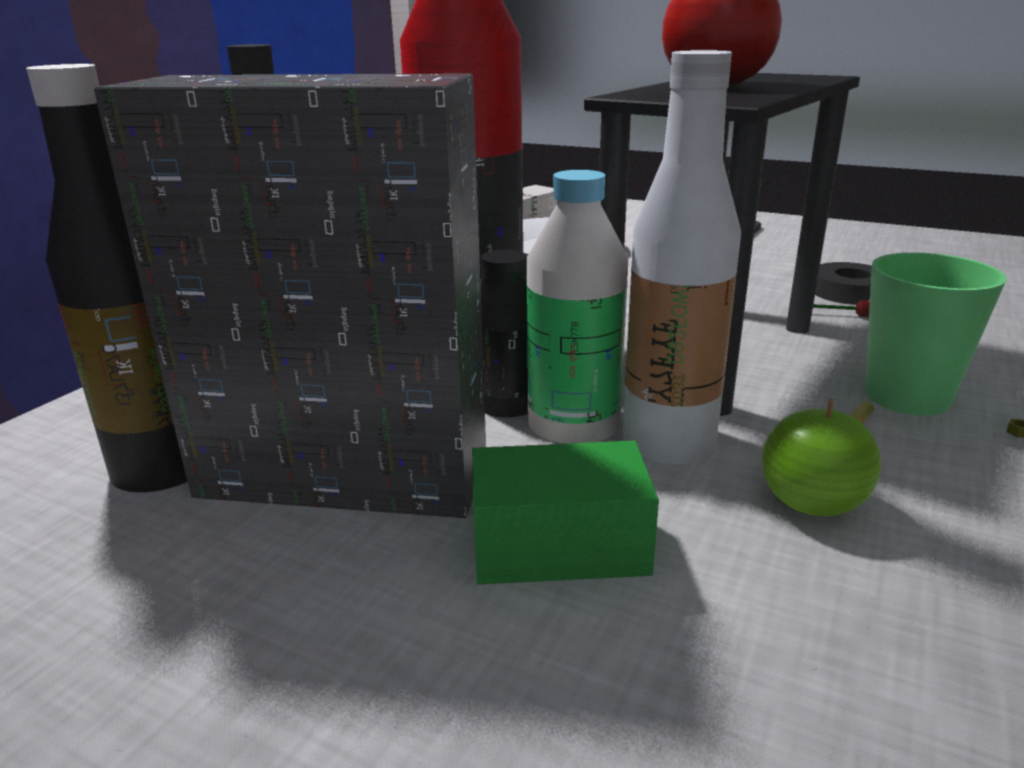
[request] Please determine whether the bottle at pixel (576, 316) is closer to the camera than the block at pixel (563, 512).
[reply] no
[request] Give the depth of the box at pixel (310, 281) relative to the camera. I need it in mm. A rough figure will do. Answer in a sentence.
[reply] The box at pixel (310, 281) has a depth from the camera of 379 mm.
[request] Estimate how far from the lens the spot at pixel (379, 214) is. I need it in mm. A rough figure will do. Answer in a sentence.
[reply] In camera coordinates, the spot at pixel (379, 214) has a depth of 359 mm.
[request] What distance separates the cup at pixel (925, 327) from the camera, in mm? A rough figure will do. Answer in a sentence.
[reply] The range from the camera to the cup at pixel (925, 327) is 493 mm.
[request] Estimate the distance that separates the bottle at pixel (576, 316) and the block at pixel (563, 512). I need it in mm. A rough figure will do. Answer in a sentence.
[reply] Measured in 3D, the distance from the bottle at pixel (576, 316) to the block at pixel (563, 512) is 140 mm.
